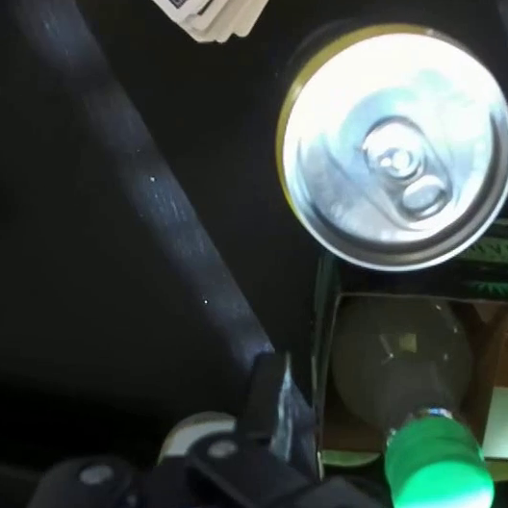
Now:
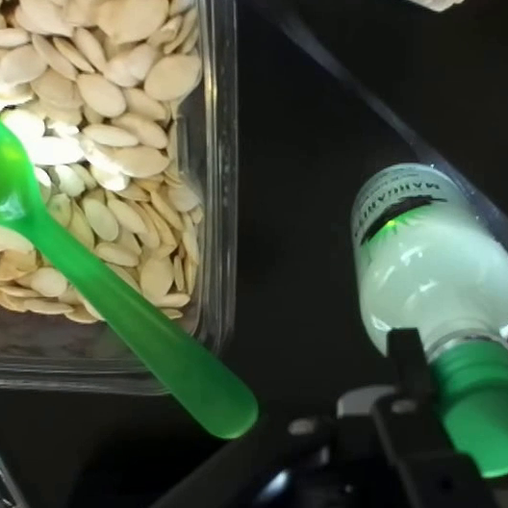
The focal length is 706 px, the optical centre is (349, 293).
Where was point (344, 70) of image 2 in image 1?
[93, 55]
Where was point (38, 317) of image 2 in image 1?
out of view
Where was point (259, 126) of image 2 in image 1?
out of view
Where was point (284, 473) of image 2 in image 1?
on the gripper
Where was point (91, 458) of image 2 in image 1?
out of view
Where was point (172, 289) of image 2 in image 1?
out of view
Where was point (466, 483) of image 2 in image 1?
on the gripper
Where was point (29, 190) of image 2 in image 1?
out of view
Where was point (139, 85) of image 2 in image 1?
out of view
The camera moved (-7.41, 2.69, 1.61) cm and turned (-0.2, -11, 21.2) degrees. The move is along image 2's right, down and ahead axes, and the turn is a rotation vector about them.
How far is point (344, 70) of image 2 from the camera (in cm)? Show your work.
In image 1: (93, 55)
Lens distortion: small
With the camera's turn undone = (93, 55) rotated by (0.2, 11, -21.2) degrees = (171, 145)
Parallax in x = 171 - 344 = -173 px
Pixels from centre = 171 - 349 = -178 px
Depth = (focal length * move right - pixels from centre * move ahead) / parallax = (706 * (-7.41) - (-178) * 1.61) / (-173) = (-5231.46 - (-286.58)) / (-173) = -4944.88 / (-173) = 28.6 cm
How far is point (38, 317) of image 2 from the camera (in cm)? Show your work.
In image 1: out of view, so can't triangulate
Depth ≈ 28.3 cm
